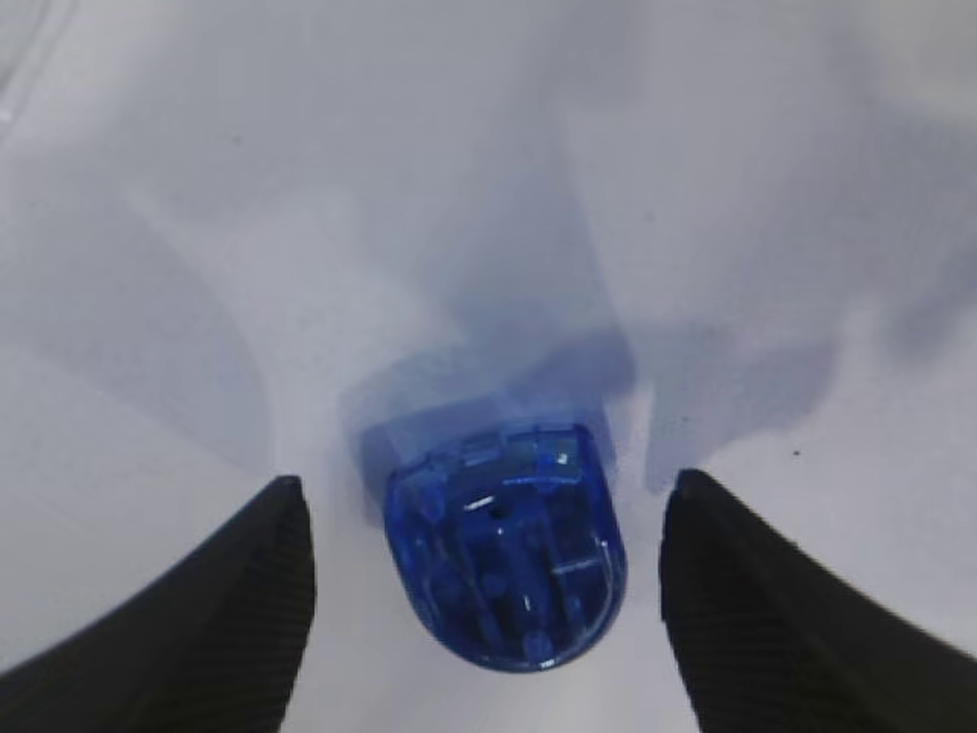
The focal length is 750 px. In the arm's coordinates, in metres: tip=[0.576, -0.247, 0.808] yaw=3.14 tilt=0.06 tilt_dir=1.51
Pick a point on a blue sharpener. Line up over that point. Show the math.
Blue sharpener: pixel (504, 541)
Going straight down, the gripper lands at: (484, 495)
Gap right in the image ~ 0.003 m
Gap up in the image ~ -0.007 m
Image right, in the arm's axes = (cos(yaw), sin(yaw)) = (cos(3.14), sin(3.14)) = (-1.000, 0.002)
Image up, in the arm's axes = (-sin(yaw), cos(yaw)) = (-0.002, -1.000)
Move = gap right * image right + gap up * image up = 0.003 * (-1.000, 0.002) + (-0.007) * (-0.002, -1.000) = (-0.003, 0.007) m
New position = tip + move = (0.576, -0.247) + (-0.003, 0.007) = (0.573, -0.240) m
Length of the move = sqrt((-0.003)**2 + 0.007**2) = 0.008 m
Lined up already (within 0.02 m)? 0.008 < 0.02, so yes
